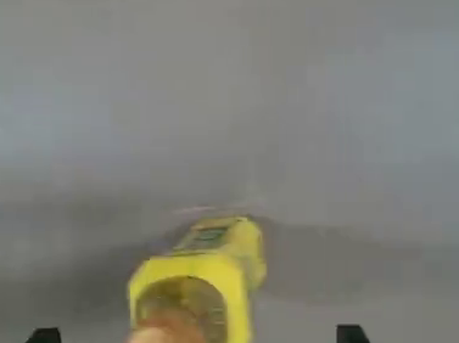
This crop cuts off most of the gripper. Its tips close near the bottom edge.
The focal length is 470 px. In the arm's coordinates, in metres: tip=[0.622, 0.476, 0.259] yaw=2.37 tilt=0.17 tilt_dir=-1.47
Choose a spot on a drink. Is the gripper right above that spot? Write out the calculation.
Drink: pixel (197, 297)
Spot straight below the gripper: (233, 275)
Error right in the image ≈ -0.014 m
Error up in the image ≈ -0.007 m
Image right, in the arm's axes = (cos(yaw), sin(yaw)) = (cos(2.37), sin(2.37)) = (-0.717, 0.697)
Image up, in the arm's axes = (-sin(yaw), cos(yaw)) = (-0.697, -0.717)
Move = error right · image right + error up · image up = -0.014 · (-0.717, 0.697) + (-0.007) · (-0.697, -0.717) = (0.015, -0.005) m
New position = tip + move = (0.622, 0.476) + (0.015, -0.005) = (0.637, 0.471) m
Length of the move = √(0.015² + (-0.005)²) = 0.016 m
Lined up (within 0.02 m)? 0.016 < 0.02, so yes
